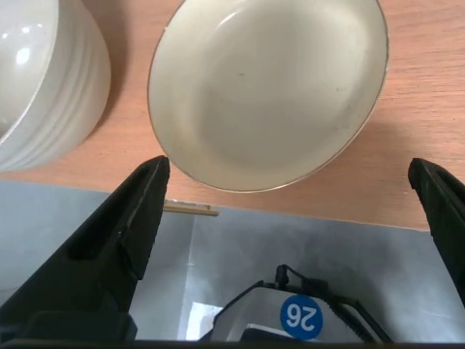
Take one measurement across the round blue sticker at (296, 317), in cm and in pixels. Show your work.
Real size ≈ 9.9 cm
Opposite edges: (280, 317), (322, 317)
Size in the image = 322 − 280 = 42 px
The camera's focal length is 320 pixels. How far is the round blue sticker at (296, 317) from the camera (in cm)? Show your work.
Depth = focal length × real size / size in the image = 320 × 9.9 / 42 = 75.4 cm
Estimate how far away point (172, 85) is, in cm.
21.0
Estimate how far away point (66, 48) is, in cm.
18.3
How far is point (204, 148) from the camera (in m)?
0.21
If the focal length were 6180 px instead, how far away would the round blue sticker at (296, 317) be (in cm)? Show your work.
Depth = focal length × real size / size in the image = 6180 × 9.9 / 42 = 1456.7 cm
